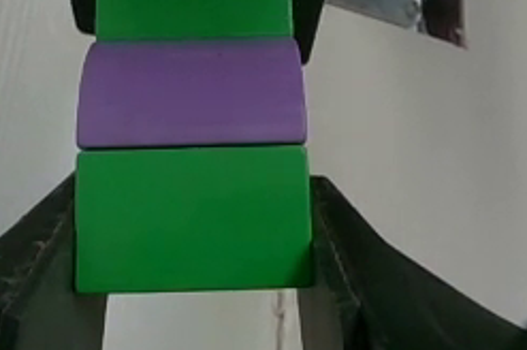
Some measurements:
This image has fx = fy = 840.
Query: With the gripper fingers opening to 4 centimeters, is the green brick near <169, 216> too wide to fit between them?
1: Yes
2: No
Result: 2
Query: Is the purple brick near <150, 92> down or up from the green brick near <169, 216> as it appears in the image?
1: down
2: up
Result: 2
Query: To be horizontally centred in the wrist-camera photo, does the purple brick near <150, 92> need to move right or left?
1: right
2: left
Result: 1
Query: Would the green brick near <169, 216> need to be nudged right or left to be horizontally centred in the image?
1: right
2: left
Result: 1
